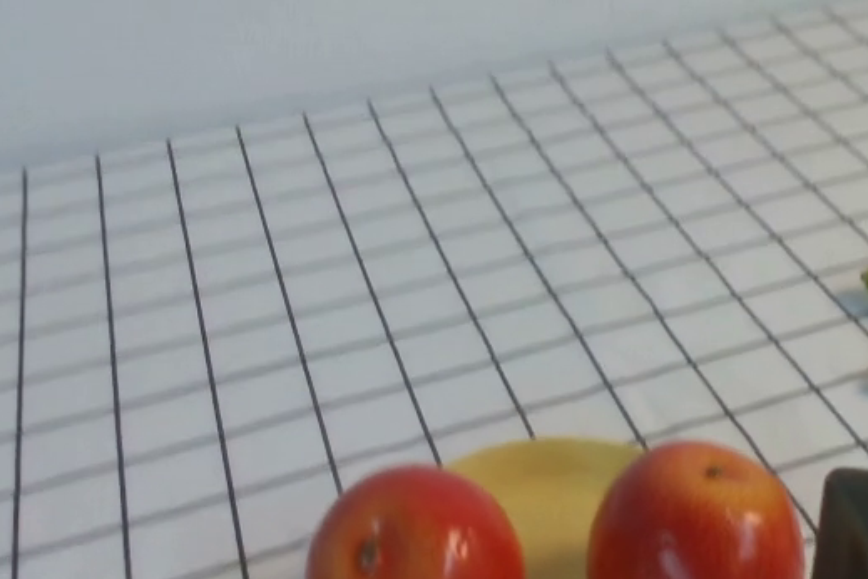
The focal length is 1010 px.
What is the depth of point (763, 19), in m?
0.834
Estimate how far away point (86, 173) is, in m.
0.706
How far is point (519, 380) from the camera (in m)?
0.524
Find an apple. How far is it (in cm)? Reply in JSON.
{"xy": [694, 556], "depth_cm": 34.0}
